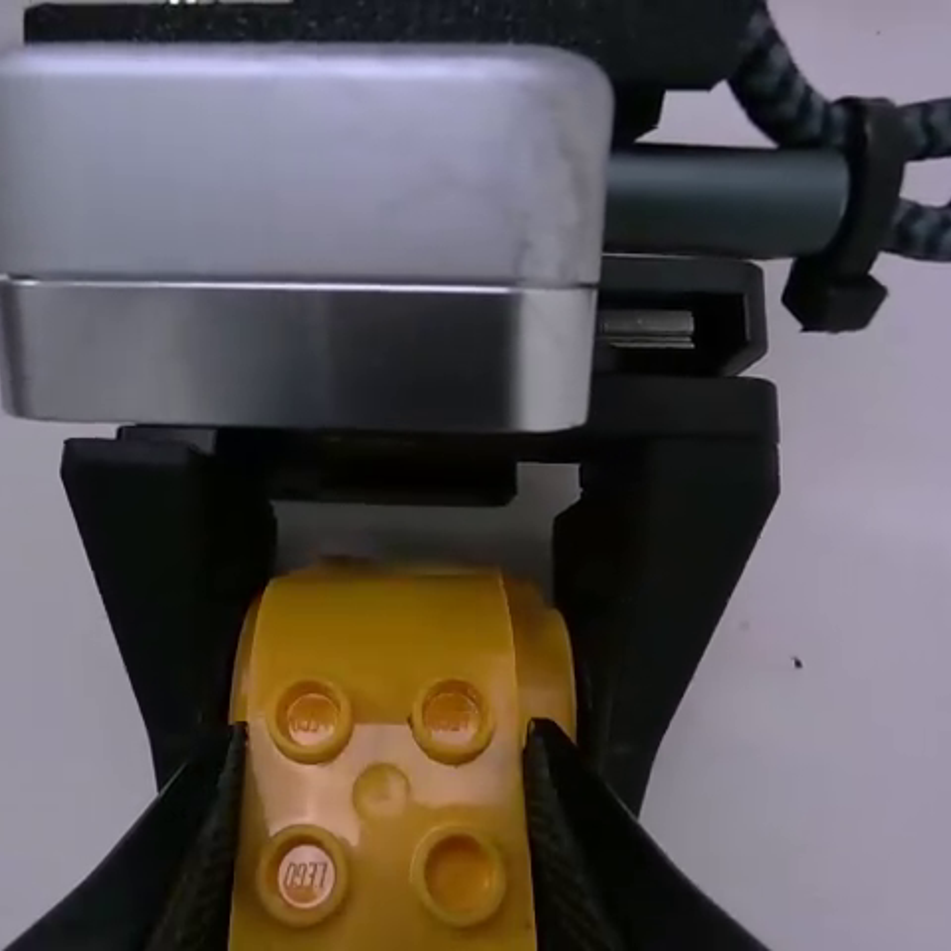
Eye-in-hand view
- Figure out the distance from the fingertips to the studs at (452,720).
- 1.1 cm.
